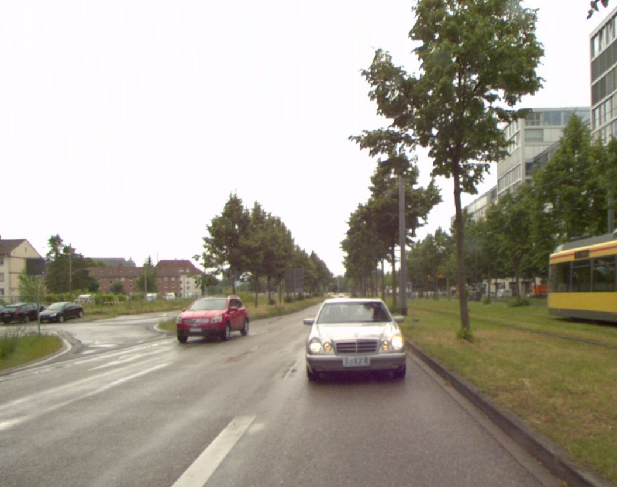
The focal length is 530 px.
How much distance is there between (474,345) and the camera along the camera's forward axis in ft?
41.7

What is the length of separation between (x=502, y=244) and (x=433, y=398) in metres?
40.6

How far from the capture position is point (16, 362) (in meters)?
14.0

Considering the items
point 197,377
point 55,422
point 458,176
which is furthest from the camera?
point 458,176

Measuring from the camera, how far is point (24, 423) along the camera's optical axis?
294 inches

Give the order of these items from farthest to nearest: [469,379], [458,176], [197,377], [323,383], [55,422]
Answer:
[458,176] → [197,377] → [323,383] → [469,379] → [55,422]

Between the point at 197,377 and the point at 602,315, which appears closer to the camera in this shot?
the point at 197,377

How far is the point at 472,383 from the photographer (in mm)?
8032

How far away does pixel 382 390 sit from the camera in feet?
28.5

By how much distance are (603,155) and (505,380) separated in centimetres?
1915

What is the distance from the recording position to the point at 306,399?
8.28 metres

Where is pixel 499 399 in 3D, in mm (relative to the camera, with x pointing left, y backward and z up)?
(-2577, -6779, -2075)

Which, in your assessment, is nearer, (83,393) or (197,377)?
(83,393)

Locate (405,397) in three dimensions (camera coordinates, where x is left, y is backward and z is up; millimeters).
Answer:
(-1550, -8027, -2408)

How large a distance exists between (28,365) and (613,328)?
1798cm

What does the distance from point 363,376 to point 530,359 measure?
426cm

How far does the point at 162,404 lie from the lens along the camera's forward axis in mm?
8270

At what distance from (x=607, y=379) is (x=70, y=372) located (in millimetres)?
11491

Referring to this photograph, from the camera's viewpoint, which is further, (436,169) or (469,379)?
(436,169)

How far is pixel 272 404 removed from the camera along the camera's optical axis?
805cm

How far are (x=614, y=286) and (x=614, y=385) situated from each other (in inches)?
451

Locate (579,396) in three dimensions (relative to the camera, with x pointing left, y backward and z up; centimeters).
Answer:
(-372, -684, -207)

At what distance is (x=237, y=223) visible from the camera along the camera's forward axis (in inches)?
1724
